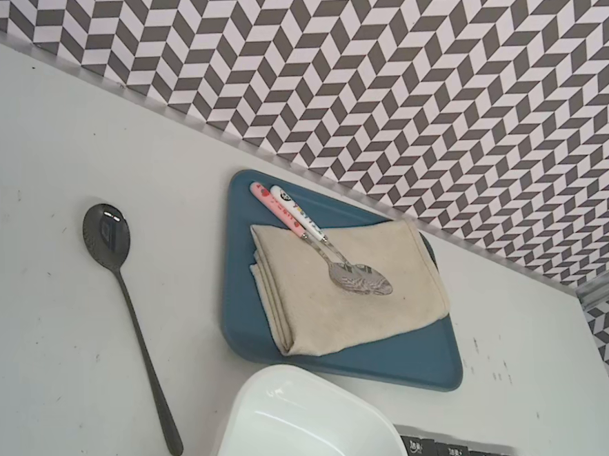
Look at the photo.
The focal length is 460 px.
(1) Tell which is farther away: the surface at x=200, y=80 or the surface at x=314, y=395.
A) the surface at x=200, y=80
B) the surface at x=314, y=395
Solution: A
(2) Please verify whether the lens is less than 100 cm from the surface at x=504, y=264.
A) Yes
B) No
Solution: A
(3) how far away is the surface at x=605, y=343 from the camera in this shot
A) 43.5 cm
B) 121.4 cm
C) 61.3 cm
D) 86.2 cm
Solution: D
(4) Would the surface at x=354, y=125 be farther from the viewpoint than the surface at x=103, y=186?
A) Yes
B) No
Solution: A
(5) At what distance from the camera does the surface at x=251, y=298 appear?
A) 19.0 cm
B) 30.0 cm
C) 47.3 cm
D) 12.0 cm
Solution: C
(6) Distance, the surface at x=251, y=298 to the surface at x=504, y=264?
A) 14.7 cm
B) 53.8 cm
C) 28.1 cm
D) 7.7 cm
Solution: B
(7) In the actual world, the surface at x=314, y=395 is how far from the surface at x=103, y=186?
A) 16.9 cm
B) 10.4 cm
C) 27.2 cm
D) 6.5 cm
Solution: C
